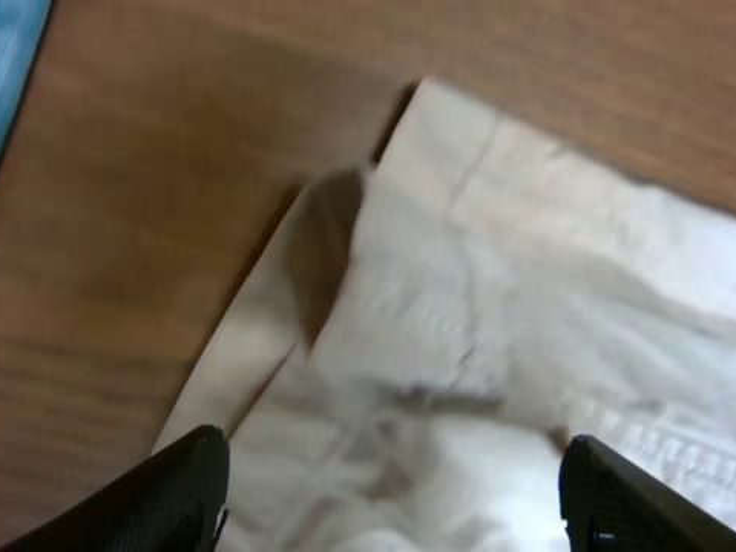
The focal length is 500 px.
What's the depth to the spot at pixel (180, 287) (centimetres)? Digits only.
15.2
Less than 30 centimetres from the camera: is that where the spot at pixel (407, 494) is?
Yes
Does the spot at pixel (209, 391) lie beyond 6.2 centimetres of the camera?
Yes
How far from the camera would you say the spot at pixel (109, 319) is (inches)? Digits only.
5.9
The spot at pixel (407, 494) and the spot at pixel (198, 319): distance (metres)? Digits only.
0.087
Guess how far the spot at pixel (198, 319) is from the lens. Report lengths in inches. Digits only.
6.0
